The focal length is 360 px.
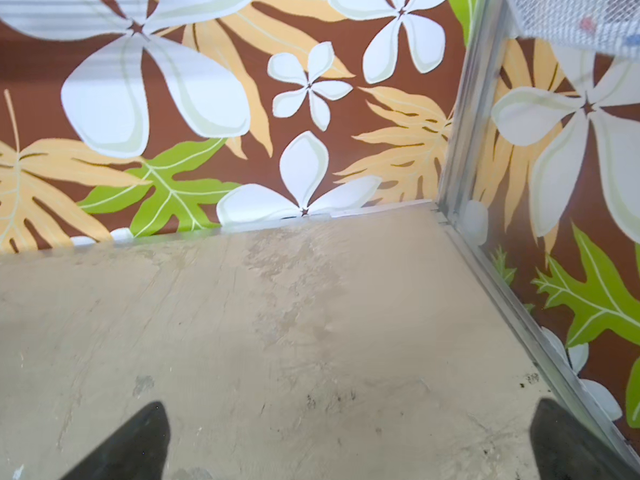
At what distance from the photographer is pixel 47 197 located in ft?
1.47

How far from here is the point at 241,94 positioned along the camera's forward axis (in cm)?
41.4

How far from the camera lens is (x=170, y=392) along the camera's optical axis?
0.32 meters

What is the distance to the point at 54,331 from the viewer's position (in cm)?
36.8

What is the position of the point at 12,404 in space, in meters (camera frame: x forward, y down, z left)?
(0.317, 0.120, 0.242)

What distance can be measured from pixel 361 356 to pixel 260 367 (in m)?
0.09

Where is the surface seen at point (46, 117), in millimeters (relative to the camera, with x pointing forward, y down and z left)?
(396, -120, 284)

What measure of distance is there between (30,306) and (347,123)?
0.39m

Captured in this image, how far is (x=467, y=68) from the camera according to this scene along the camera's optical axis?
0.44m

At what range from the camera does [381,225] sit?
47.9 cm

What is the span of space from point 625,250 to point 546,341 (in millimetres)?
143

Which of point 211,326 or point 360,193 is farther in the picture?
point 360,193

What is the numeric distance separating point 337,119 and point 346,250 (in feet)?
0.50

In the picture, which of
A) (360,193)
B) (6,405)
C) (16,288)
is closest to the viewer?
(6,405)

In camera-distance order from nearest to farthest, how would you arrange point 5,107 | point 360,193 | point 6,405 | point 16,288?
1. point 6,405
2. point 5,107
3. point 16,288
4. point 360,193

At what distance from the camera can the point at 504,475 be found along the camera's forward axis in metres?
0.26

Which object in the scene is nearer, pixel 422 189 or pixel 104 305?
pixel 104 305

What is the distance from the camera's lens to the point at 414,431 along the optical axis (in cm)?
29.0

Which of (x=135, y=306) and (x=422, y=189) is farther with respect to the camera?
(x=422, y=189)

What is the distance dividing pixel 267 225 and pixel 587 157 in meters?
0.37

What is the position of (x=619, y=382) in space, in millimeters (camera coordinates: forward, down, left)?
(317, 119, -270)

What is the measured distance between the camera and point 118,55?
1.221 ft

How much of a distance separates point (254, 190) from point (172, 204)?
0.10 metres
